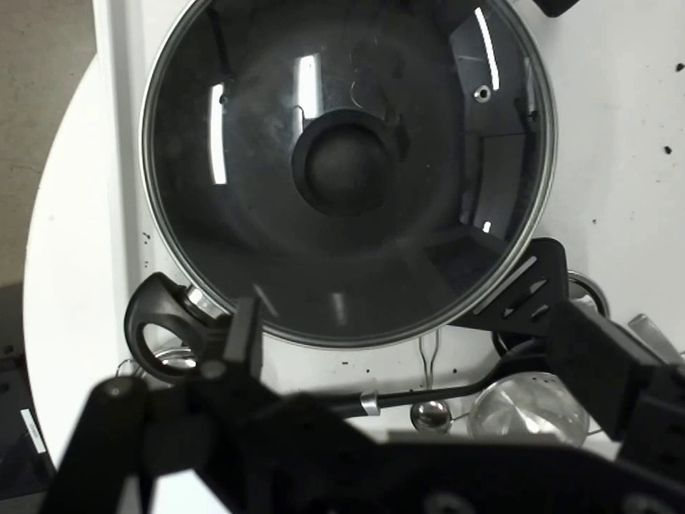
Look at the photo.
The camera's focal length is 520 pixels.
Measured from the camera, the point at (320,81) is 38.3 cm away.
Measured from the camera, the point at (147,302) is 34.7 cm away.
Seen from the camera, the point at (442,240) lies at a depth of 37.2 cm.
The point at (269,351) appears at a camera distance of 45.5 cm.
The distance between the lens and the point at (561,86) is 40.0 cm.
Between the point at (414,365) and the point at (556,329), the lens is nearest to the point at (556,329).
